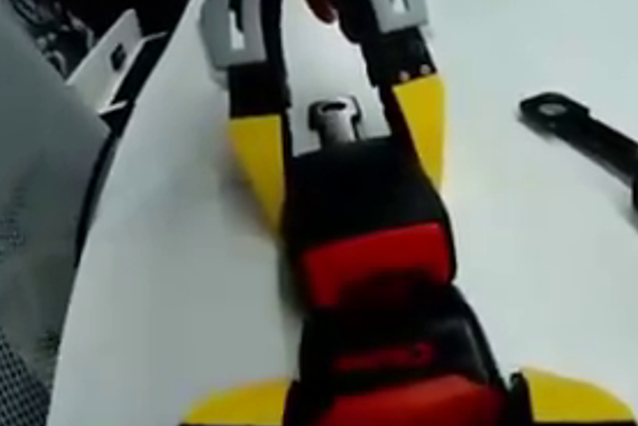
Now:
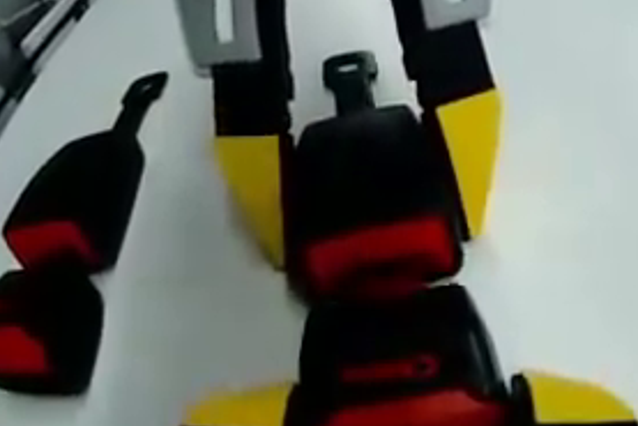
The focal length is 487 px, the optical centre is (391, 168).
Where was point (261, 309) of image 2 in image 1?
out of view
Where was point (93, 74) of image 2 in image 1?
hidden
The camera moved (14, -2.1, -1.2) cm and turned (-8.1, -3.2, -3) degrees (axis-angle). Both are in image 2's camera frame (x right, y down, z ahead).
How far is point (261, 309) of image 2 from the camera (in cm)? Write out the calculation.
Same point in image 1: out of view, so can't triangulate
Depth by eye ≈ 15.2 cm
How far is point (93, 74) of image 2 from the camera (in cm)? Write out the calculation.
Same point in image 1: hidden, so can't triangulate
Depth by eye ≈ 31.0 cm
